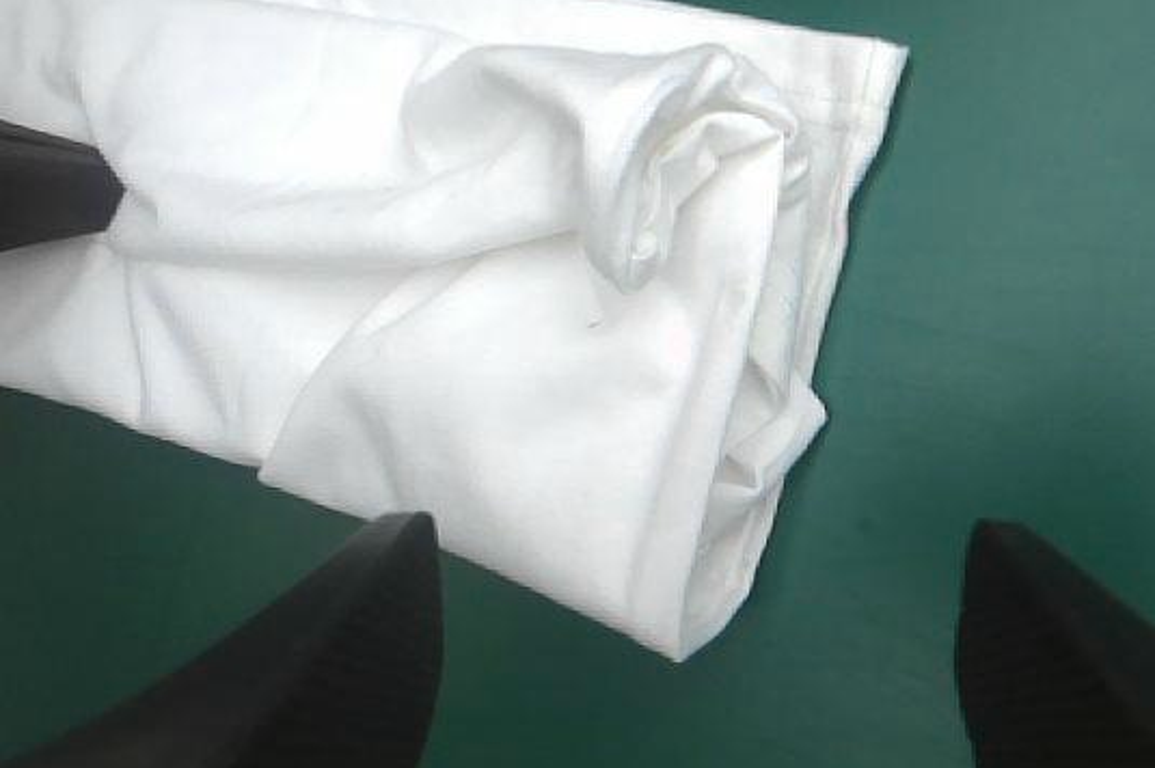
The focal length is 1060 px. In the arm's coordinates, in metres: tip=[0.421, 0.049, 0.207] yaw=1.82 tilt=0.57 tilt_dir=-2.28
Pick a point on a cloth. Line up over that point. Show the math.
Cloth: pixel (471, 249)
Where the gripper would land: (884, 509)
Error right in the image ≈ -0.096 m
Error up in the image ≈ 0.060 m
Image right, in the arm's axes = (cos(yaw), sin(yaw)) = (cos(1.82), sin(1.82)) = (-0.247, 0.969)
Image up, in the arm's axes = (-sin(yaw), cos(yaw)) = (-0.969, -0.247)
Move = error right * image right + error up * image up = -0.096 * (-0.247, 0.969) + 0.060 * (-0.969, -0.247) = (-0.034, -0.108) m
Goal = tip + move = (0.421, 0.049) + (-0.034, -0.108) = (0.387, -0.059) m
Distance to move = sqrt((-0.034)^2 + (-0.108)^2) = 0.113 m
Lined up to begin with (within 0.02 m)? 0.113 >= 0.02, so no
